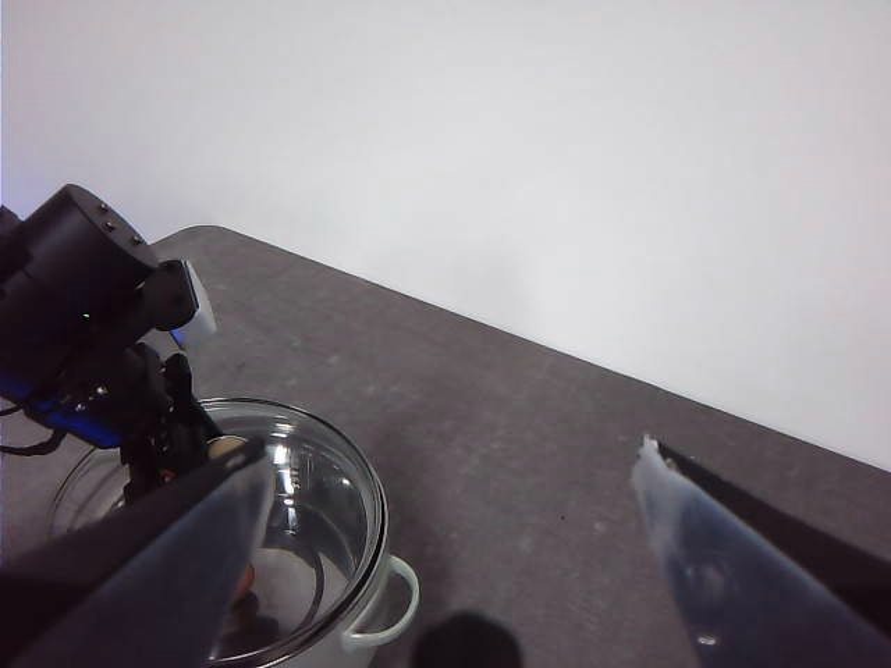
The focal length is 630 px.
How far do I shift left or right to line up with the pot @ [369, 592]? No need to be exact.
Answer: 6 cm left
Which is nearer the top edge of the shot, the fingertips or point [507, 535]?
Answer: the fingertips
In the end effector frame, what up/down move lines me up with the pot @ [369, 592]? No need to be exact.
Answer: 27 cm down
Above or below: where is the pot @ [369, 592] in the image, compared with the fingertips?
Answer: below
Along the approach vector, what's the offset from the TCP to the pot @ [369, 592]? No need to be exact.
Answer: 24 cm
